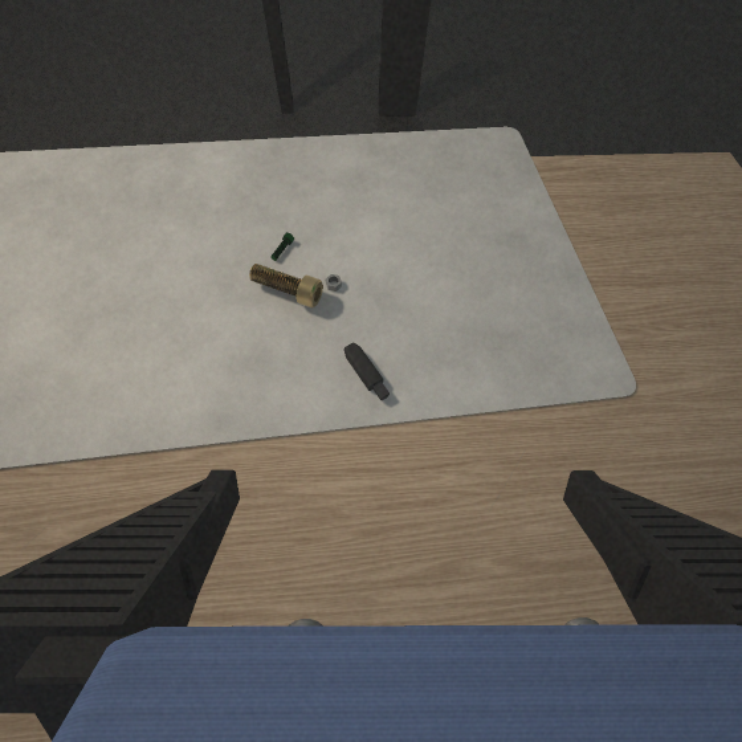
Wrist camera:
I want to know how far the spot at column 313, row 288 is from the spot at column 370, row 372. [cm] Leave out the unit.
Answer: 8
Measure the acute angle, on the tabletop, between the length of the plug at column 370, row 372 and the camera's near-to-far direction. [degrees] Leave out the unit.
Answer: 37
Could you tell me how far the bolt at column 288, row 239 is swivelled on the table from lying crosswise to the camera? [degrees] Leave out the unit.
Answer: 65
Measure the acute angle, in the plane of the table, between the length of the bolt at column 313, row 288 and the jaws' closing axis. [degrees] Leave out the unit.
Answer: 22
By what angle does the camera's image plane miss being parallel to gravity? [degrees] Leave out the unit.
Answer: 64
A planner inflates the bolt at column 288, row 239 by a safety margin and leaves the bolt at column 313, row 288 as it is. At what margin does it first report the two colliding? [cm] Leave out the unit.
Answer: 2
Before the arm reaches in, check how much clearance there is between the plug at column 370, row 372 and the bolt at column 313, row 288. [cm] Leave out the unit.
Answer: 5
